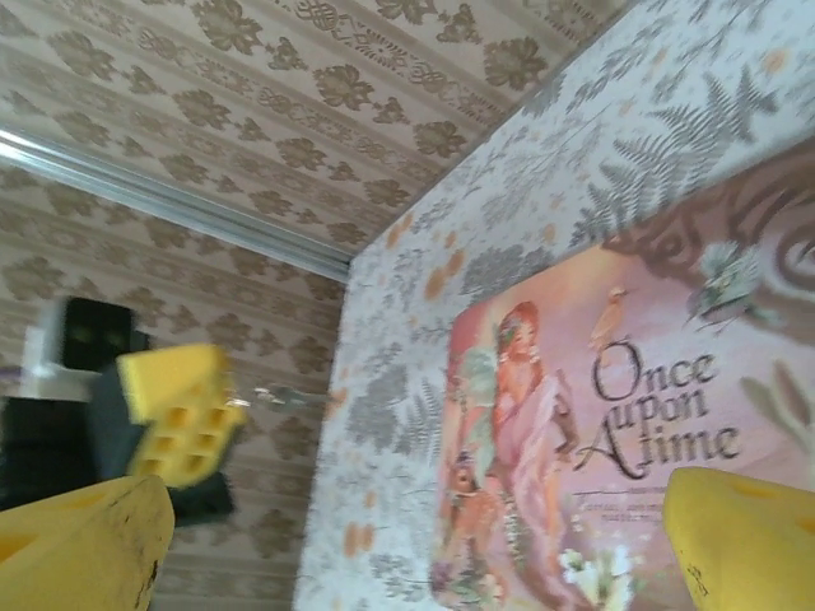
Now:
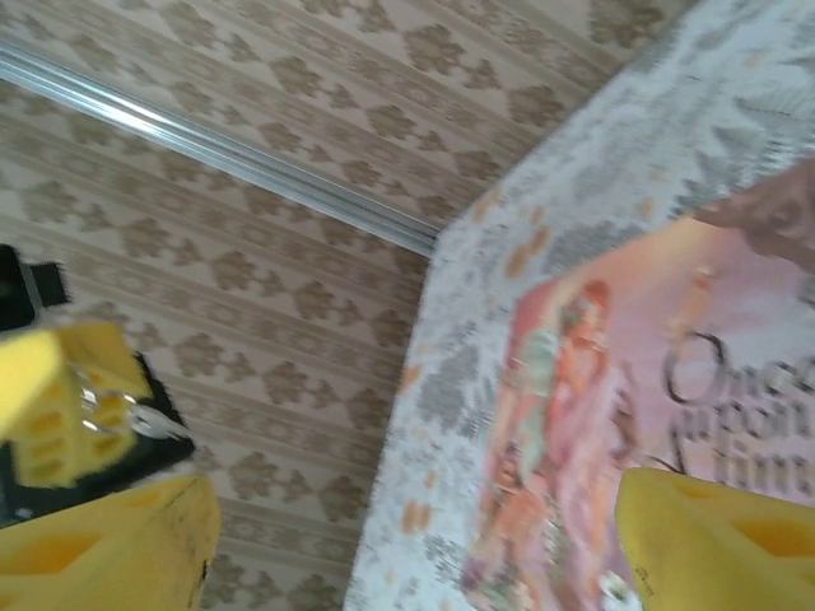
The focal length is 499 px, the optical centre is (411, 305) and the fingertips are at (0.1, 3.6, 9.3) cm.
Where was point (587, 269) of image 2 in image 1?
[515, 291]
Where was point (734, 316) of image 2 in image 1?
[642, 327]
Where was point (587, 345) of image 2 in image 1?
[523, 359]
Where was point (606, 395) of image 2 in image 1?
[546, 400]
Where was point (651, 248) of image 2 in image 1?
[568, 272]
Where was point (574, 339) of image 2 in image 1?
[511, 354]
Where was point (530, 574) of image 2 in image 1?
[495, 565]
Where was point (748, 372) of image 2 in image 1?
[658, 370]
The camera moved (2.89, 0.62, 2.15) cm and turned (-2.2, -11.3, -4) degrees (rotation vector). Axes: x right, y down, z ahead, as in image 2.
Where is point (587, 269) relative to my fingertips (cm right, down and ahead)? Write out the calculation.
Same point in image 1: (515, 291)
Lens distortion: small
Without the rotation = (515, 291) rotated by (2.2, 11.3, 4) degrees = (625, 282)
Disparity in x = 625 - 587 = 38 px
Pixels from centre = 625 - 411 = 214 px
Depth = (focal length * move right - pixels from centre * move ahead) / disparity = (499 * 2.89 - 214 * 2.15) / 38 = (1442.11 - 460.1) / 38 = 982.01 / 38 = 25.8 cm
Right of the camera = (x - centre x) * depth / focal length = (587 - 411) * 25.8 / 499 = 9.1 cm
Down from the camera = (y - centre y) * depth / focal length = (269 - 305) * 25.8 / 499 = -1.9 cm
From the fingertips = (right, down, depth) - fingertips = (9.1, -1.9, 25.8) - (0.1, 3.6, 9.3) = (9.0, -5.5, 16.5) cm
Would the fingertips close on that exact spot? no
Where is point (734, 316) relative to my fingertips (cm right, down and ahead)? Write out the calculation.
Same point in image 1: (642, 327)
Lens distortion: small
Without the rotation = (642, 327) rotated by (2.2, 11.3, 4) degrees = (773, 331)
Disparity in x = 773 - 734 = 39 px
Pixels from centre = 773 - 411 = 362 px
Depth = (focal length * move right - pixels from centre * move ahead) / disparity = (499 * 2.89 - 362 * 2.15) / 39 = (1442.11 - 778.3) / 39 = 663.81 / 39 = 17.0 cm
Right of the camera = (x - centre x) * depth / focal length = (734 - 411) * 17.0 / 499 = 11.0 cm
Down from the camera = (y - centre y) * depth / focal length = (316 - 305) * 17.0 / 499 = 0.4 cm
From the fingertips = (right, down, depth) - fingertips = (11.0, 0.4, 17.0) - (0.1, 3.6, 9.3) = (10.9, -3.2, 7.7) cm
Would the fingertips close on that exact spot? no
